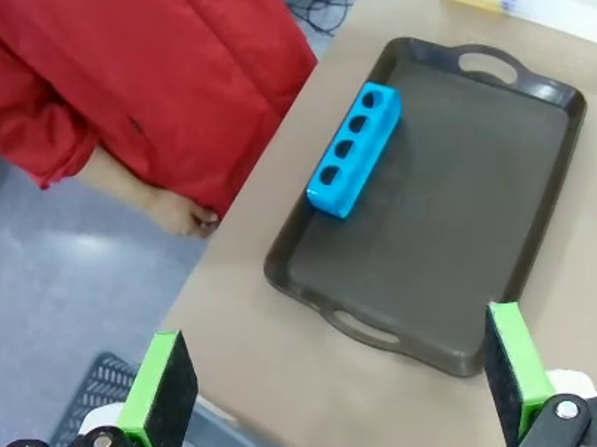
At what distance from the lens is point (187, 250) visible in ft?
5.798

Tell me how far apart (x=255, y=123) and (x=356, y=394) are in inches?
15.48

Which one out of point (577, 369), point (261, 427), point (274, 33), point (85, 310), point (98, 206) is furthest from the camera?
point (98, 206)

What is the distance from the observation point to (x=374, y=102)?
67.0 cm

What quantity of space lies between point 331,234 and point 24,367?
1614 mm

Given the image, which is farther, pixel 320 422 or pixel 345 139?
pixel 345 139

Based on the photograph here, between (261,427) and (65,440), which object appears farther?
(261,427)

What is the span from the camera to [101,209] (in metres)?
1.944

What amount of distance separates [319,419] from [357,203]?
26.5cm

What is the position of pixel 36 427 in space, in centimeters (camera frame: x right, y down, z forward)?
(-92.1, 73.9, 166.7)

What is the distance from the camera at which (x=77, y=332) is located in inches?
69.45

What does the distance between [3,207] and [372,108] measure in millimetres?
2006

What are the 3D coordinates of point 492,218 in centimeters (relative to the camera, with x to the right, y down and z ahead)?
(23.0, -0.4, 61.3)

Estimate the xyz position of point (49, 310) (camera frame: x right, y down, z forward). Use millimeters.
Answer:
(-915, 333, 1832)

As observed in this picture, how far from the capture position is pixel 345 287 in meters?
0.633

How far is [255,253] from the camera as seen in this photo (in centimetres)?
68.3

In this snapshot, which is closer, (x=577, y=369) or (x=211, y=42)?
(x=577, y=369)

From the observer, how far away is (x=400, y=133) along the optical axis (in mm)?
684

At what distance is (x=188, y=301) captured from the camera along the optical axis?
26.89 inches

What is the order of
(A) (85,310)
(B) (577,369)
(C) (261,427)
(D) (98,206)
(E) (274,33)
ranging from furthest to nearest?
(D) (98,206), (A) (85,310), (E) (274,33), (C) (261,427), (B) (577,369)

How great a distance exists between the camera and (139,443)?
10.5 centimetres

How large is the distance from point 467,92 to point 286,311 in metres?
0.371

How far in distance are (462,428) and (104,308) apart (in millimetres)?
1492
